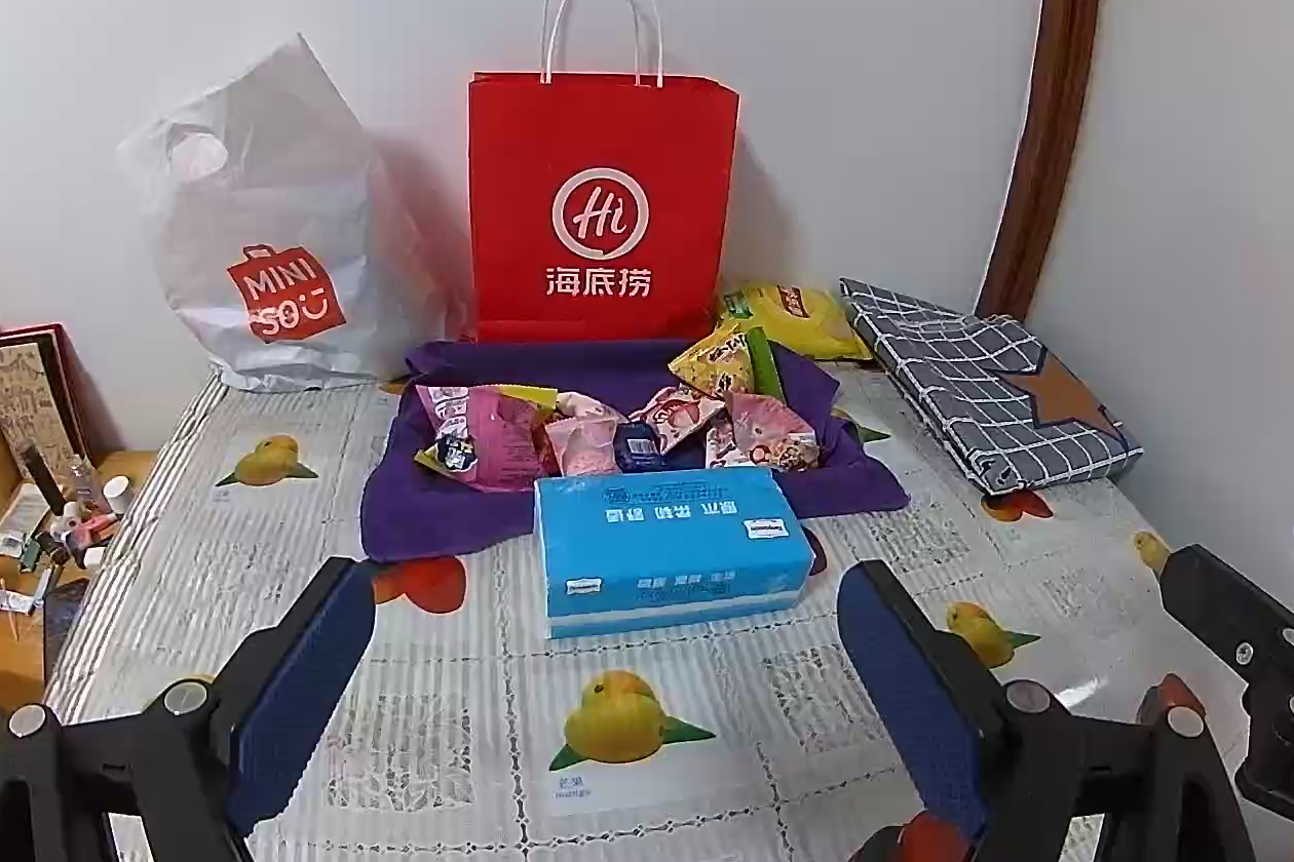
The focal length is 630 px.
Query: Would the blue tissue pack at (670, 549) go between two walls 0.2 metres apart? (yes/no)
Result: Yes
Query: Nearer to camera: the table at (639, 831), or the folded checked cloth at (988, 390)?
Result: The table
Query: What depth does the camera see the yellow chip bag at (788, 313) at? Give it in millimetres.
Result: 650 millimetres
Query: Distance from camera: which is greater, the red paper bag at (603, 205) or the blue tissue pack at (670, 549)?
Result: The red paper bag
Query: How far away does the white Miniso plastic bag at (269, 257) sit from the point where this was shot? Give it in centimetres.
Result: 46.3 centimetres
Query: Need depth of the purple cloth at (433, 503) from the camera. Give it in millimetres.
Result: 391 millimetres
